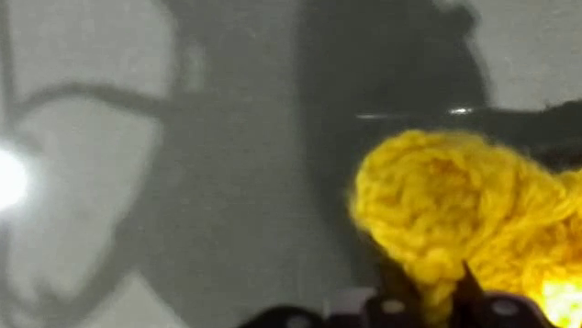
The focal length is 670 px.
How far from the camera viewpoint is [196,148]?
28.3cm

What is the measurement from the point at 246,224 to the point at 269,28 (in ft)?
0.263

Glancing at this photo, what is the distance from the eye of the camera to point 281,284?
27.8 cm

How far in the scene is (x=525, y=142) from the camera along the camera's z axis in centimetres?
25.8

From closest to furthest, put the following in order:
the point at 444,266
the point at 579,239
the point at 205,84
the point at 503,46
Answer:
the point at 444,266 → the point at 579,239 → the point at 503,46 → the point at 205,84

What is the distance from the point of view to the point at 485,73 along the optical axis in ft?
0.854

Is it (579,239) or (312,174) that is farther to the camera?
(312,174)

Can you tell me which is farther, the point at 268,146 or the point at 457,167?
the point at 268,146

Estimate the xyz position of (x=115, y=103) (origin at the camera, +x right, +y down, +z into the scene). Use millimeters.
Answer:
(-75, -25, 289)

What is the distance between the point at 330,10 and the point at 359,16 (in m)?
0.012

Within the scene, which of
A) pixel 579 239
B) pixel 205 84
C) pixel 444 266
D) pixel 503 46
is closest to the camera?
pixel 444 266

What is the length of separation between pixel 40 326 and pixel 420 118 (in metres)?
0.190

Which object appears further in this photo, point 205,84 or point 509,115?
point 205,84

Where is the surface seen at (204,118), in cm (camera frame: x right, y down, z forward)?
(-3.6, -1.8, 28.2)

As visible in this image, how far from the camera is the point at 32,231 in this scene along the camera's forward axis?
0.298 meters

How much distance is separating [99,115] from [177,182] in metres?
0.044

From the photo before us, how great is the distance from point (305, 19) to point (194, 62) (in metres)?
0.049

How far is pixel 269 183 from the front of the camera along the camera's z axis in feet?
0.911

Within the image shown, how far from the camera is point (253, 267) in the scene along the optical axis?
0.280 metres

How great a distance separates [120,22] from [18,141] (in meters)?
0.070

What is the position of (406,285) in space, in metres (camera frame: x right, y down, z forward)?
(0.025, 0.026, 0.142)

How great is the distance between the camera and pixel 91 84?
0.290m

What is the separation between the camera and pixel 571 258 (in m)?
0.208
